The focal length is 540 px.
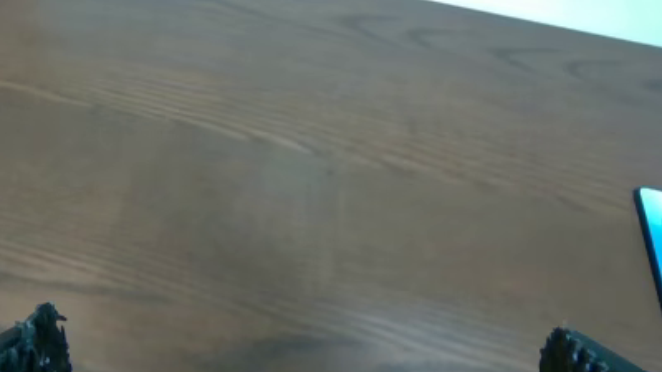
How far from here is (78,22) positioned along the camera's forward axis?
1.964 feet

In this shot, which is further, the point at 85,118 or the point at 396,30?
the point at 396,30

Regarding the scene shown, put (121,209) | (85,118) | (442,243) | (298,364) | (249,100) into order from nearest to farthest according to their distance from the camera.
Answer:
(298,364) < (121,209) < (442,243) < (85,118) < (249,100)

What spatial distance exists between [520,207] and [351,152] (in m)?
0.165

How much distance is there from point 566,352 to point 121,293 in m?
0.360

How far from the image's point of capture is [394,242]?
0.460 metres

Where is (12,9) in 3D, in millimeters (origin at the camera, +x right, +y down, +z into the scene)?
(-374, -207, 599)

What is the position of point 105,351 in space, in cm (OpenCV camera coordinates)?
(-15.4, 11.2, 36.0)

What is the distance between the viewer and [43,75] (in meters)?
0.532

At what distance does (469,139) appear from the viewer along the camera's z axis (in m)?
0.565

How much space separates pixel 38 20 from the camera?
590mm

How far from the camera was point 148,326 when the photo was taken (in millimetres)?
376

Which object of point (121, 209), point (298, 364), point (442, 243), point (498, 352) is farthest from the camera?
point (442, 243)

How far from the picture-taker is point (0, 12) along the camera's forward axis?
0.591 m

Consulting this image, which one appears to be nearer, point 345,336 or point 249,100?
point 345,336

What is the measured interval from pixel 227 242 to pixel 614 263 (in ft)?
1.099

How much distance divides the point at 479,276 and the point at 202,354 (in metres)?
0.228

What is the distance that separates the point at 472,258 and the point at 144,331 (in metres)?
0.268

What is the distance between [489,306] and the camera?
1.422 ft

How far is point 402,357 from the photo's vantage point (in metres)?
0.393

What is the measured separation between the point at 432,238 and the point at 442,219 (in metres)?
0.027

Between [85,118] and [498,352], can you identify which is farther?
[85,118]

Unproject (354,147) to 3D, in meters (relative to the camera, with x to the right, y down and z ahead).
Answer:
(0.022, -0.038, 0.531)
